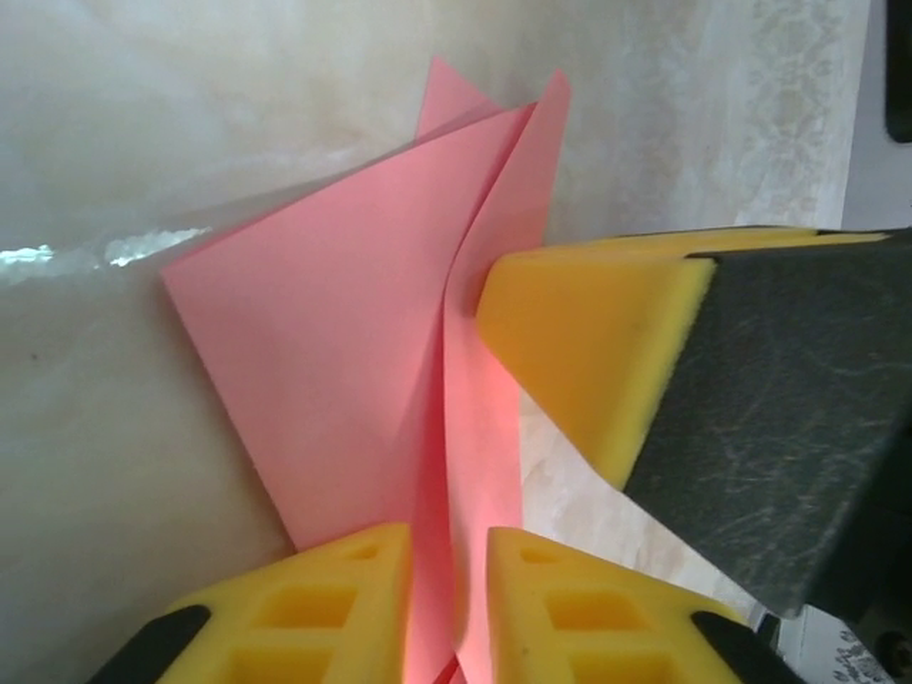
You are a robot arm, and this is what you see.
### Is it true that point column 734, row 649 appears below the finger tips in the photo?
yes

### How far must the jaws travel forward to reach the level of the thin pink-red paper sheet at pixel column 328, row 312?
~0.9 centimetres

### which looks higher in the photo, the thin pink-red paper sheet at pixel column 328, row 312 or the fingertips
the thin pink-red paper sheet at pixel column 328, row 312

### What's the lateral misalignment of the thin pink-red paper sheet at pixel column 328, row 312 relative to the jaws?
1.9 centimetres left

